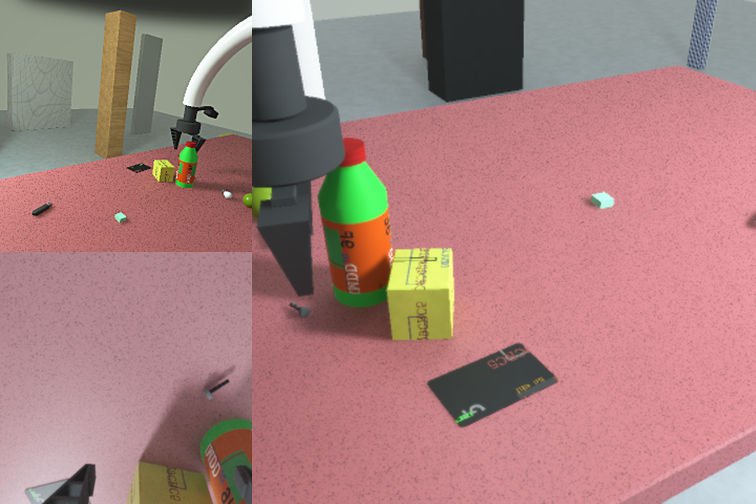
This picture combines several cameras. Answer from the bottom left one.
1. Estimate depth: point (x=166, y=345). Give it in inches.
Looks like 8.5 inches.
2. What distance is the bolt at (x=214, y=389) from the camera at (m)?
It's 0.222 metres away.
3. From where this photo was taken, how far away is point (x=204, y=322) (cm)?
Roughly 20.8 centimetres from the viewpoint.
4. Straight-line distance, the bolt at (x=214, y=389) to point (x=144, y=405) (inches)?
Around 2.2 inches, point to point.
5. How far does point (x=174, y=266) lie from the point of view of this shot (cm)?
19.4 centimetres from the camera.
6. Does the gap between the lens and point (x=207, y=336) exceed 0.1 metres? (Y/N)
Y
